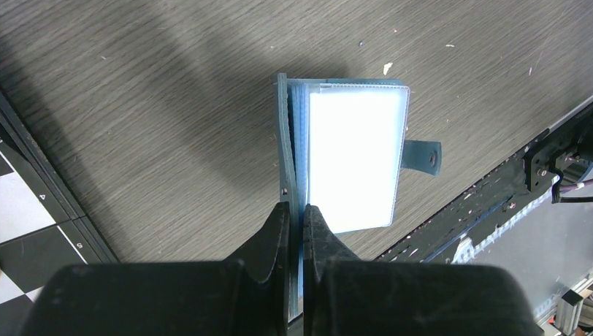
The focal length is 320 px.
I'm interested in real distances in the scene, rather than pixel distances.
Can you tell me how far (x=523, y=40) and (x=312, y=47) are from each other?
0.740ft

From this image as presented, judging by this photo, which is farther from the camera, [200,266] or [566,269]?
[566,269]

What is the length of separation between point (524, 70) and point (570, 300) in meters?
0.67

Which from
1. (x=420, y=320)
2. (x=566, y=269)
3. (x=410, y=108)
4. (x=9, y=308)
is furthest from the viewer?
(x=566, y=269)

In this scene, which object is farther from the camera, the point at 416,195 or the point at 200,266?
the point at 416,195

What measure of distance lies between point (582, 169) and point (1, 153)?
2.034 feet

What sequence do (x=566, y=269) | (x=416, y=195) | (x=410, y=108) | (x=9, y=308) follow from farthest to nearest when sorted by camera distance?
1. (x=566, y=269)
2. (x=416, y=195)
3. (x=410, y=108)
4. (x=9, y=308)

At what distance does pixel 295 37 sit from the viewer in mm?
210

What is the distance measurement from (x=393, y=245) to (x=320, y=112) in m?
0.25

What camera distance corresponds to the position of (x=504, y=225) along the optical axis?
436 millimetres

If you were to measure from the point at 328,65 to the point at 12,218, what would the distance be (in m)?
0.21

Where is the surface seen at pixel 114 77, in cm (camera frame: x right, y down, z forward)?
(-10.3, -5.1, 17.8)

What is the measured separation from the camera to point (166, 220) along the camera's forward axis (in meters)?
0.23

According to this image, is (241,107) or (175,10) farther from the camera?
(241,107)

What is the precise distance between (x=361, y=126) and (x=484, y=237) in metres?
0.36

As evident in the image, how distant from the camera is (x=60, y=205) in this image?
176mm

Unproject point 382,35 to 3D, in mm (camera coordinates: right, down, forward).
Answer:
(64, -99, 235)

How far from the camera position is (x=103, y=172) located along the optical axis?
0.20 m

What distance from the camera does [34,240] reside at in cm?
17.9

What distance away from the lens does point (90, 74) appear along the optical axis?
6.83 inches

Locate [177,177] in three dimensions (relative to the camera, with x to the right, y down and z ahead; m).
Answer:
(-0.082, 0.006, 0.219)

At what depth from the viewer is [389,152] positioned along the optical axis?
7.31 inches

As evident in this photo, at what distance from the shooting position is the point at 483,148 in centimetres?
34.5
